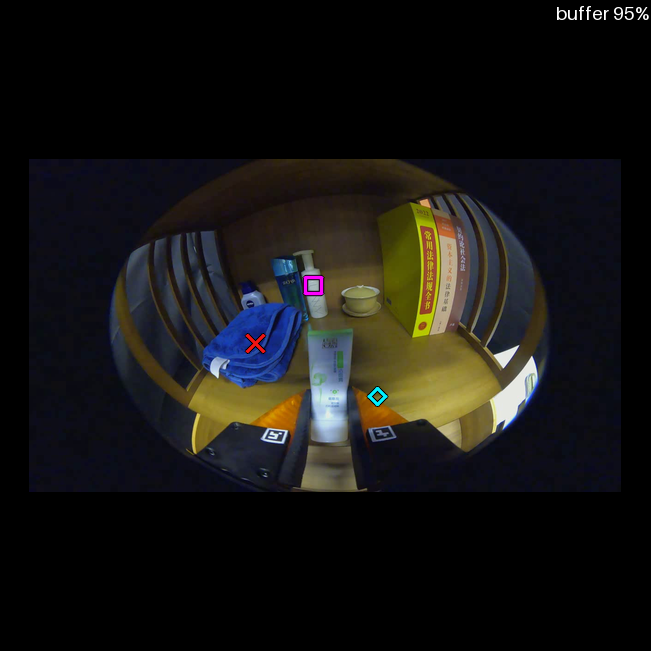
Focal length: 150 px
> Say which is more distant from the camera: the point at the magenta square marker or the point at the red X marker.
The point at the magenta square marker.
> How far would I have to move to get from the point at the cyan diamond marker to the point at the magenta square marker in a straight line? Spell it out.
Thirty-two centimetres.
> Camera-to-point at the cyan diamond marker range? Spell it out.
Nineteen centimetres.
